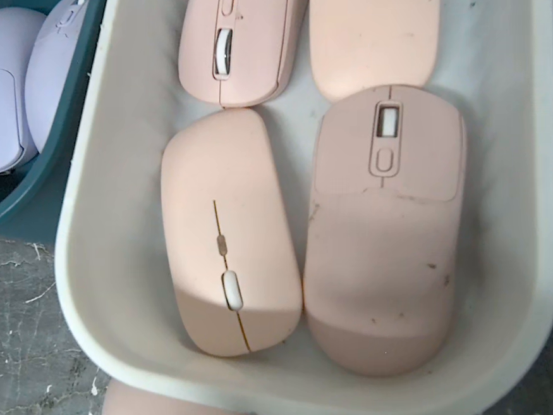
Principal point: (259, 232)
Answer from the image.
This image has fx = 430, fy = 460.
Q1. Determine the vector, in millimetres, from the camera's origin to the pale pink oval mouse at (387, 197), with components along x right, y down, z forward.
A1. 52, -12, 154

